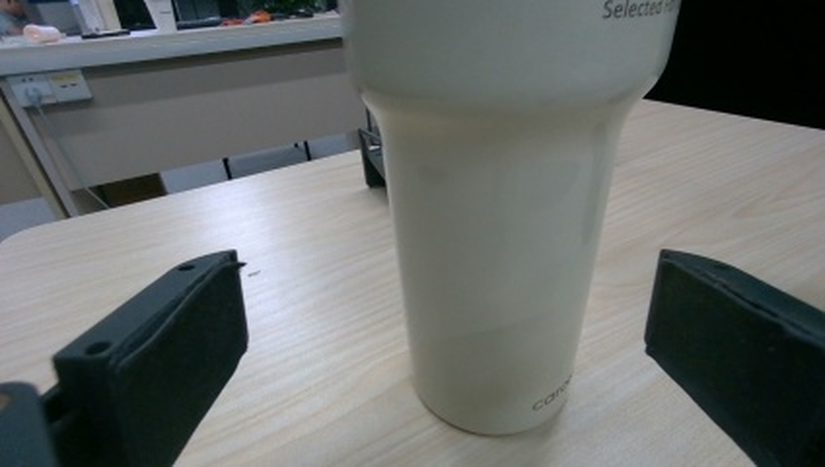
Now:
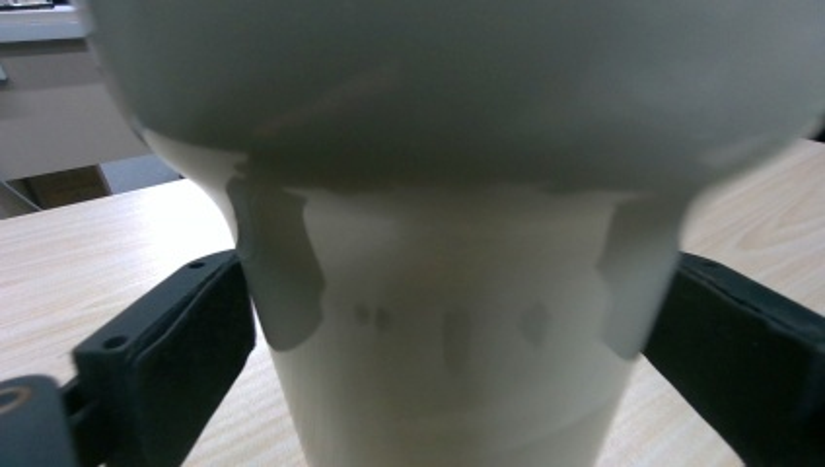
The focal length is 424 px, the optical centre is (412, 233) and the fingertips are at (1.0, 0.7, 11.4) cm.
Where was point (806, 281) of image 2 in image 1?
[788, 240]
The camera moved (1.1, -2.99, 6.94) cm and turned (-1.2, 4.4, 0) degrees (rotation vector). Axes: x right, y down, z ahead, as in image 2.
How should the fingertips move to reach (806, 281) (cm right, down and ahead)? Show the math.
In image 1: (788, 240)
Lens distortion: small
Corrected for the turn = (788, 240) rotated by (1.2, -4.4, 0) degrees = (733, 231)
Shift in x = 733 − 806 = -73 px
Pixels from centre = 733 − 412 = 321 px
Depth = (focal length × move right − pixels from centre × move ahead) ÷ shift = (424 × 1.1 − 321 × 6.94) ÷ (-73) = (466.4 − 2227.74) ÷ (-73) = -1761.34 ÷ (-73) = 24.1 cm
Right of the camera ≈ 22.7 cm
Down from the camera ≈ 2.7 cm
From the fingertips = (right, down, depth) − fingertips = (22.7, 2.7, 24.1) − (1.0, 0.7, 11.4) = (21.7, 2.0, 12.7) cm
Would closing now pinch that exact spot? no
